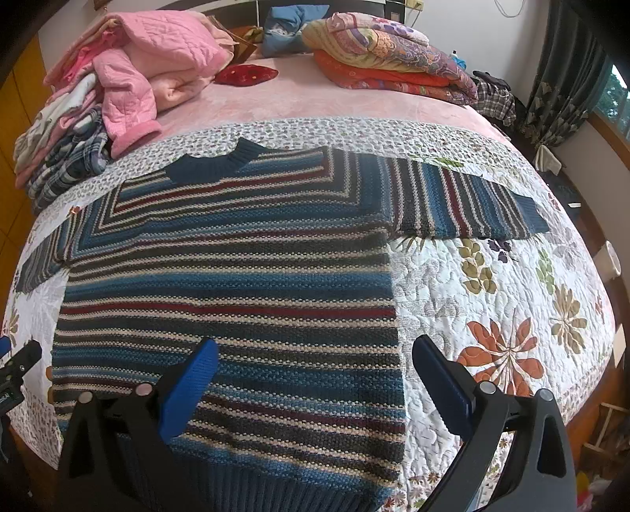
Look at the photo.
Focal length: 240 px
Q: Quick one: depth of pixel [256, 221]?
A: 301 millimetres
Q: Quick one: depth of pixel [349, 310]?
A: 239 millimetres
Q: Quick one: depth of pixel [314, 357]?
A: 218 millimetres
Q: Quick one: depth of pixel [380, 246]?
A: 268 millimetres
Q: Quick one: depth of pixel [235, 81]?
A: 627 millimetres
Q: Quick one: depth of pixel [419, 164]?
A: 356 millimetres
